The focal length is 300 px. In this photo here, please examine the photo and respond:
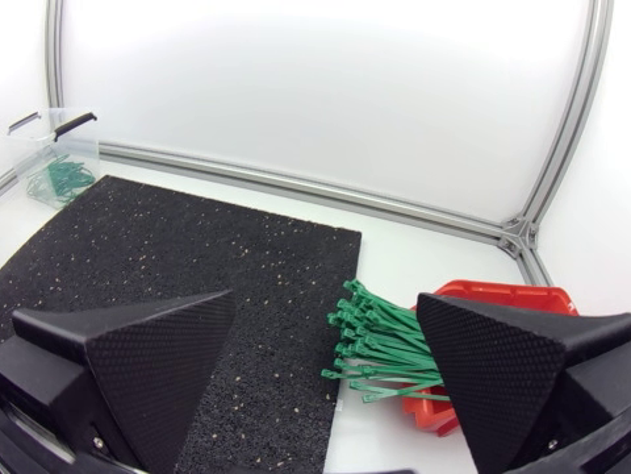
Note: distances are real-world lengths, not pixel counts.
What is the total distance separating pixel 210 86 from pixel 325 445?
2.125ft

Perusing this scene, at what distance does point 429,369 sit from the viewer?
26.5cm

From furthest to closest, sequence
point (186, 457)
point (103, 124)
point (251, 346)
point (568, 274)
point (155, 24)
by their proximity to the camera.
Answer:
point (103, 124), point (155, 24), point (568, 274), point (251, 346), point (186, 457)

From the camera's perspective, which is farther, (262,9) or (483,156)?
(483,156)

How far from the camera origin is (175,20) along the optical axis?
462 mm

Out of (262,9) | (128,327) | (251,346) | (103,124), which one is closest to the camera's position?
(128,327)

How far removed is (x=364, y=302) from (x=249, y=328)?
15.0 centimetres

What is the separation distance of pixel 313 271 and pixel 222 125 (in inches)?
15.27

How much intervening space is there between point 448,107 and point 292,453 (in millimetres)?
586

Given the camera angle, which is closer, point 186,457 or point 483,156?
point 186,457

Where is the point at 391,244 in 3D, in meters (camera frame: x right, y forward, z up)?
(0.139, 0.539, -0.014)

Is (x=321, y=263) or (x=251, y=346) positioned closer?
(x=251, y=346)

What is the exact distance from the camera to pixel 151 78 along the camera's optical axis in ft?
1.812

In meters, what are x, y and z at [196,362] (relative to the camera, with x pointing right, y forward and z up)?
(-0.035, 0.078, -0.037)

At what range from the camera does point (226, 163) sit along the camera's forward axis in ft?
2.075

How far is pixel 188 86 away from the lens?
0.555 metres

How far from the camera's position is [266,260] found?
447 millimetres

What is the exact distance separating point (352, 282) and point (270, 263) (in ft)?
0.589

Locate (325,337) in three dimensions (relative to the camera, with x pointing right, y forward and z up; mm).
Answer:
(11, 355, -124)

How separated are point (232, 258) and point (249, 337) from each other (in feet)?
0.462

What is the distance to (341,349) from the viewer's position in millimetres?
275

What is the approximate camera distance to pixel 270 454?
0.233 m

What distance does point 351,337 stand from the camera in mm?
272
